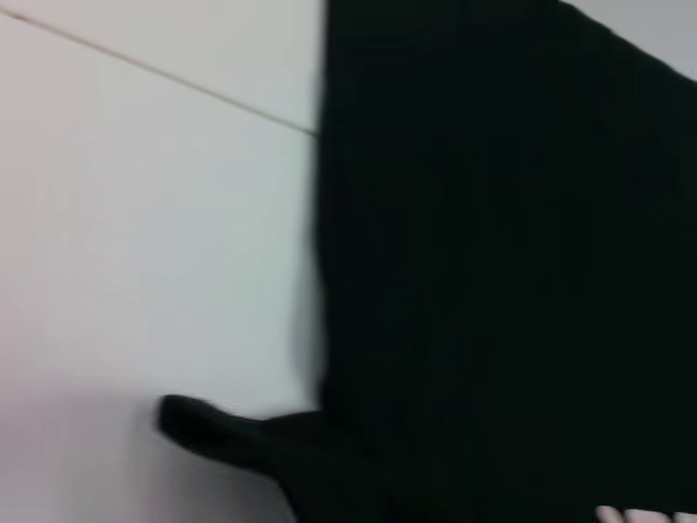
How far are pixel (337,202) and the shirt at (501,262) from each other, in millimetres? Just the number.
108
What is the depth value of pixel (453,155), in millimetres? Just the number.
411
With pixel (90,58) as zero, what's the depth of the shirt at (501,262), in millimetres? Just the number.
76
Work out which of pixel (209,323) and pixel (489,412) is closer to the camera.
pixel (209,323)
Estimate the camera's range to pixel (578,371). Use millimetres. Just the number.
376
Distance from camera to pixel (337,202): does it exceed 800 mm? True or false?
false
